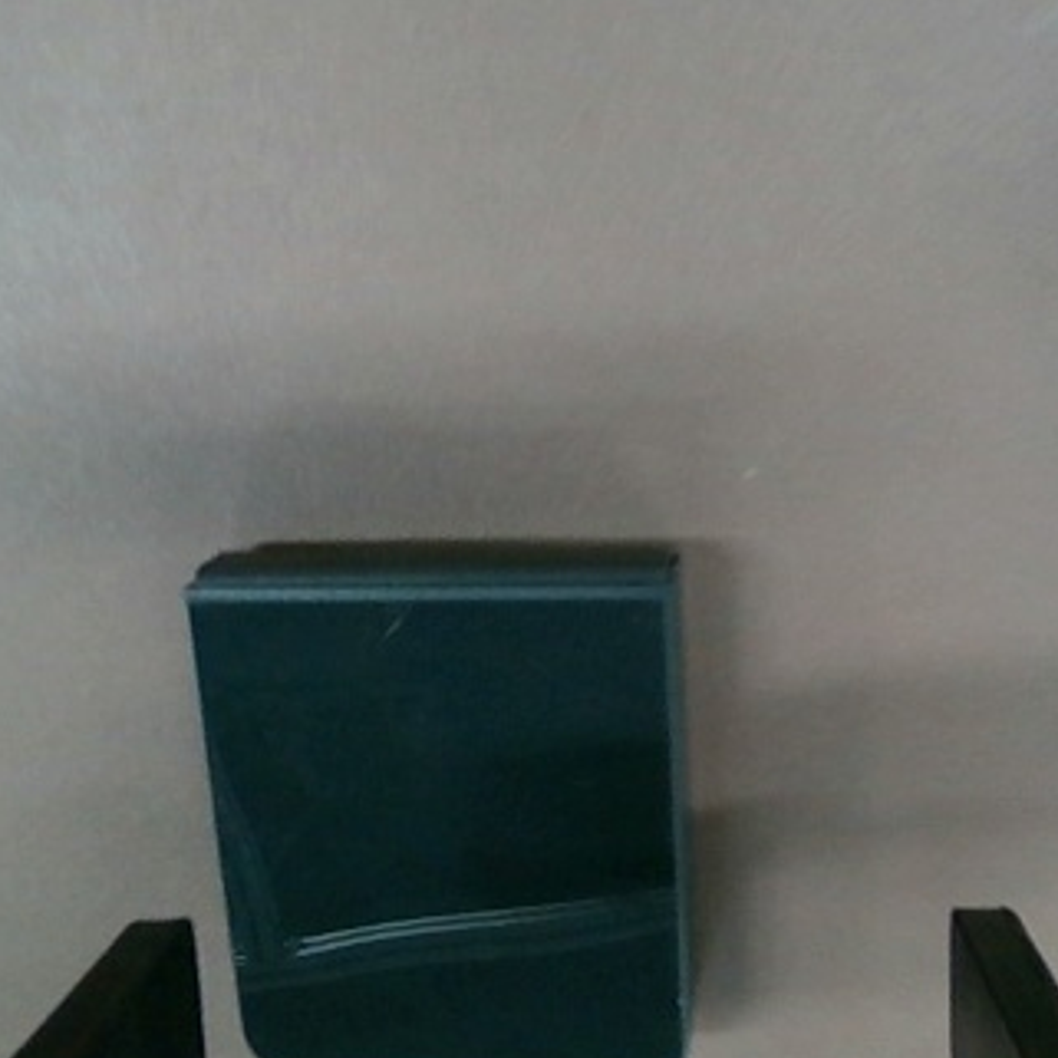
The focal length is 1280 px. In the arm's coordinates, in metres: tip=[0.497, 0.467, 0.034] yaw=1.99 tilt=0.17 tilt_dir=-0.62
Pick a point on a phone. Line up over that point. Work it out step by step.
Phone: pixel (440, 805)
Spot straight below the gripper: (600, 869)
Error right in the picture ≈ -0.022 m
Error up in the picture ≈ 0.009 m
Picture right, in the arm's axes = (cos(yaw), sin(yaw)) = (cos(1.99), sin(1.99)) = (-0.407, 0.913)
Picture up, in the arm's axes = (-sin(yaw), cos(yaw)) = (-0.913, -0.407)
Move = error right · picture right + error up · picture up = -0.022 · (-0.407, 0.913) + 0.009 · (-0.913, -0.407) = (0.001, -0.024) m
Target = tip + move = (0.497, 0.467) + (0.001, -0.024) = (0.498, 0.443) m
Distance to move = √(0.001² + (-0.024)²) = 0.024 m
Already lined up (within 0.02 m)? 0.024 ≥ 0.02, so no
